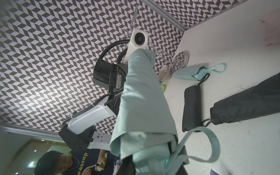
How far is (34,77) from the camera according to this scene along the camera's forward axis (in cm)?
57.8

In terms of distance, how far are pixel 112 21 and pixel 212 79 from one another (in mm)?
616

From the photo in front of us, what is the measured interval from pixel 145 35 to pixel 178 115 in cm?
38.7

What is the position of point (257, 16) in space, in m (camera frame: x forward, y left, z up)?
(0.302, -0.348, 0.214)

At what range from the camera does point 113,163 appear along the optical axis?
943mm

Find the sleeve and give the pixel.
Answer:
(140, 93)

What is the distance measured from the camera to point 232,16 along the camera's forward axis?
0.384 meters

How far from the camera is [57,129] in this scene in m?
0.696

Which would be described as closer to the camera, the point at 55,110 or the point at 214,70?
the point at 214,70

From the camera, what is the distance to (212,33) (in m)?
0.445

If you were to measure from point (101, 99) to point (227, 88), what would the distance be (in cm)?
41.7

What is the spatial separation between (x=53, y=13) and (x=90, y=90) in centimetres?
42.6

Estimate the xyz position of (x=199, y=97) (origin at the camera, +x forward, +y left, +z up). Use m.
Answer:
(0.380, -0.212, -0.025)

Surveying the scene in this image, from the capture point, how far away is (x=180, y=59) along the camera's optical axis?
0.603m

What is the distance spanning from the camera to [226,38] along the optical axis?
37.2cm

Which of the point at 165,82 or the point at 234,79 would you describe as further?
the point at 165,82

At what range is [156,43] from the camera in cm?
69.1

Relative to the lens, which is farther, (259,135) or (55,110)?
(55,110)
